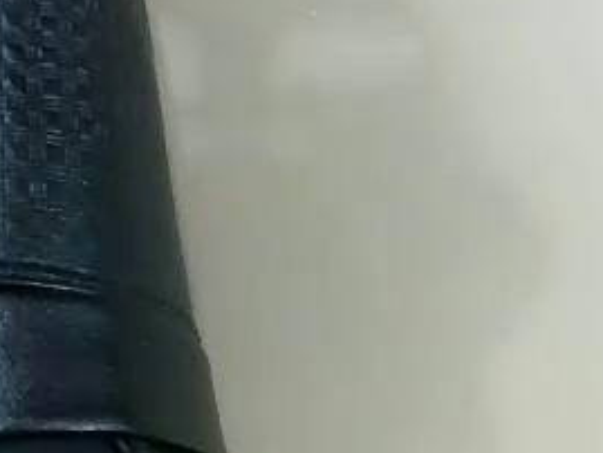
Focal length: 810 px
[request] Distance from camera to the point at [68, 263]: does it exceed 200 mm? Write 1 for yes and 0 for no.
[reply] 0
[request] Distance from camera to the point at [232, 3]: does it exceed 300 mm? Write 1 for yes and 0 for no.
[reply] 0
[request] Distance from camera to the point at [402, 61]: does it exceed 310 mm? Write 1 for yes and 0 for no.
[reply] 0
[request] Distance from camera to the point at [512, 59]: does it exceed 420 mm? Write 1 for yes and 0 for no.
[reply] 0
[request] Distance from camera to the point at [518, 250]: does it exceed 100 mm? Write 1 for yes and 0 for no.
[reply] 1
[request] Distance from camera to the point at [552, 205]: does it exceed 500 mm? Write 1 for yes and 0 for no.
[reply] 0
